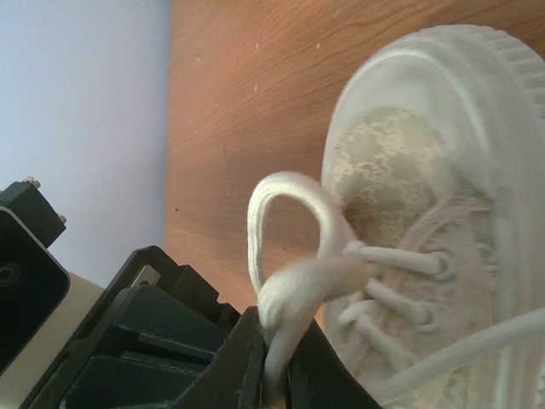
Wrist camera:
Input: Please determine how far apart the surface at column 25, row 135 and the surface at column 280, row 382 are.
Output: Roughly 29.1 in.
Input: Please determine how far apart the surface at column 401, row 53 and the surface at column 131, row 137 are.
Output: Roughly 27.0 in.
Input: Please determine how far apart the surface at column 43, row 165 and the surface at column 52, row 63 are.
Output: Roughly 7.8 in.
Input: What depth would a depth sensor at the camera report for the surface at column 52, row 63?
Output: Somewhere near 25.0 in.
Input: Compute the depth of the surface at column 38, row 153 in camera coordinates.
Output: The depth is 24.7 in.
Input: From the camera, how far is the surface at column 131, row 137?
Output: Around 27.7 in.
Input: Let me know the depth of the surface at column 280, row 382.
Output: 2.6 in, roughly.
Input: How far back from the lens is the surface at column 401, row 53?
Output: 4.6 in from the camera.
